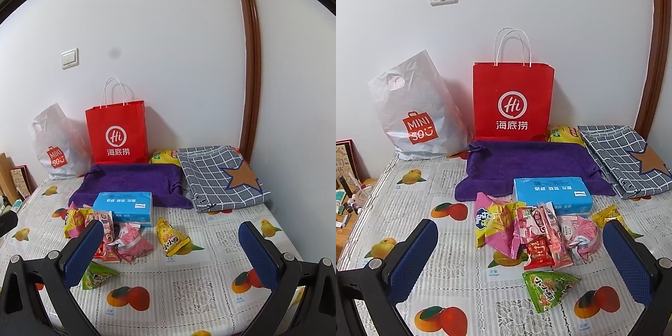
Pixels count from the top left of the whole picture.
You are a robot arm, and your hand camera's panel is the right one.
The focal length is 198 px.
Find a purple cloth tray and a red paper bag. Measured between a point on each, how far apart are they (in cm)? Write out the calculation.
Purple cloth tray: at (531, 163), depth ≈ 57.7 cm
Red paper bag: at (513, 102), depth ≈ 55.3 cm
Gap in the image plane ≈ 18.4 cm
Depth gap = 57.7 − 55.3 = 2.4 cm
Distance = √(gap in the image plane² + depth gap²) = √(18.4² + 2.4²) = 18.6 cm
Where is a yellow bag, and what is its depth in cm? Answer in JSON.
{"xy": [563, 134], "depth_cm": 66.6}
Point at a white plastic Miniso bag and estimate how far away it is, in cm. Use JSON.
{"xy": [418, 111], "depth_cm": 47.0}
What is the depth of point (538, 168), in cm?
55.5
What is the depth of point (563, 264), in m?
0.299
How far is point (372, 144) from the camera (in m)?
0.652
